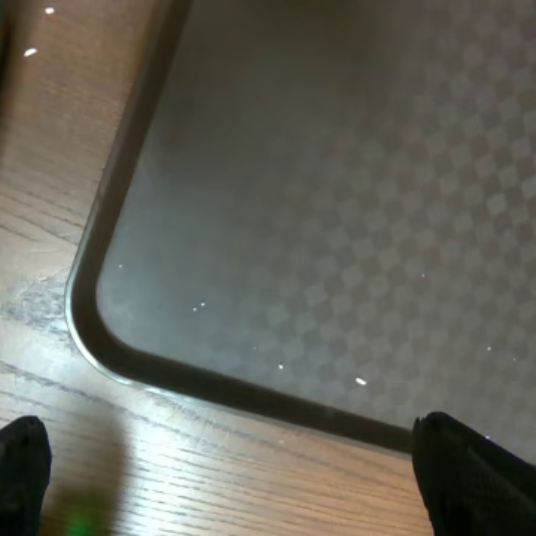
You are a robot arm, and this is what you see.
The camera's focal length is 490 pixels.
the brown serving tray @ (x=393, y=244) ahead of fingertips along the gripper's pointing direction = 20 cm
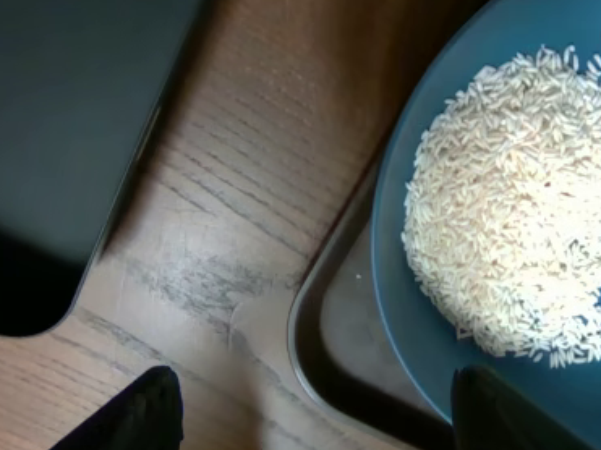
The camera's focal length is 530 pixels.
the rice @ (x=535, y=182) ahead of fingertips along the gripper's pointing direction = 13 cm
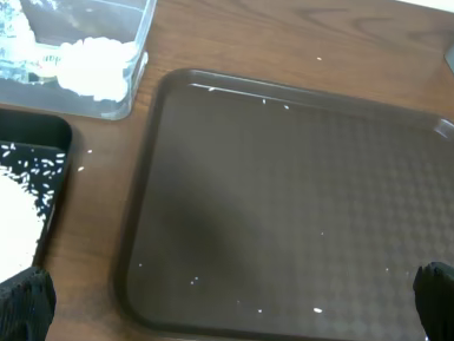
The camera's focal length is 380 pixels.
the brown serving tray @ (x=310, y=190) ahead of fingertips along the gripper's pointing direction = 28 cm
